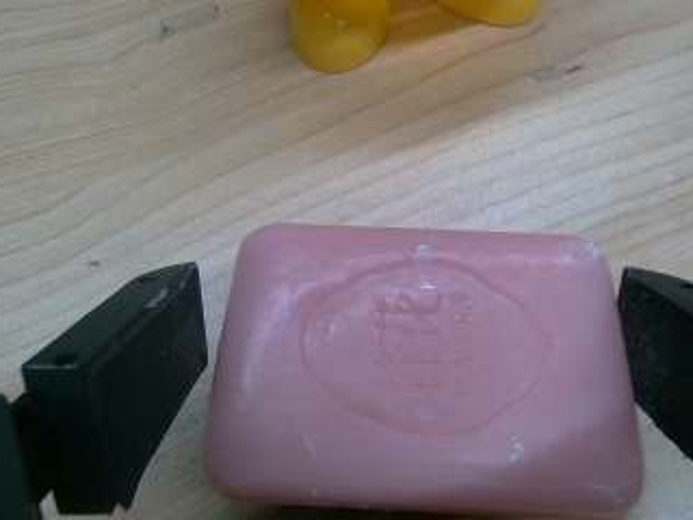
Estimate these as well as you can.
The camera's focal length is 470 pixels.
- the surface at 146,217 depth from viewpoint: 131 millimetres
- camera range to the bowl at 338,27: 142 millimetres
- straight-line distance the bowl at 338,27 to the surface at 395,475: 127 millimetres
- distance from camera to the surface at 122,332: 69 millimetres
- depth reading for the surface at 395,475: 69 millimetres
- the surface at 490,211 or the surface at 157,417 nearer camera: the surface at 157,417
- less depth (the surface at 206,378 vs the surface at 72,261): the surface at 206,378
